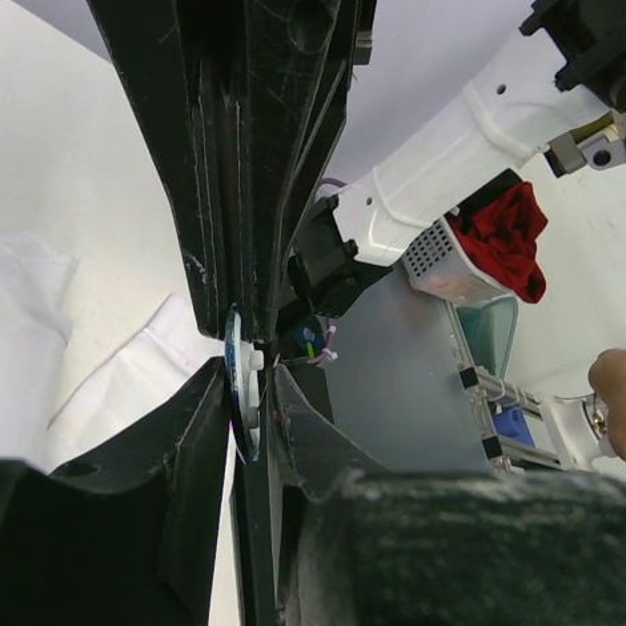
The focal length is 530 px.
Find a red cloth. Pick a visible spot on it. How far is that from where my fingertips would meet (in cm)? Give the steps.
Where the fingertips would meet: at (247, 372), depth ≈ 14.9 cm
Red cloth: at (497, 239), depth ≈ 86.4 cm
Forward = object depth − fingertip depth = 86.4 − 14.9 = 71.5 cm
Right of the fingertips ≈ 39.0 cm
Down from the fingertips ≈ -13.8 cm
Straight-line distance = √(forward² + right² + down²) = √(71.5² + 39.0² + (-13.8)²) = 82.6 cm
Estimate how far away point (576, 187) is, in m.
2.13
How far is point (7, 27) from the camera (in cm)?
47.0
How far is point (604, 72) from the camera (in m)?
0.30
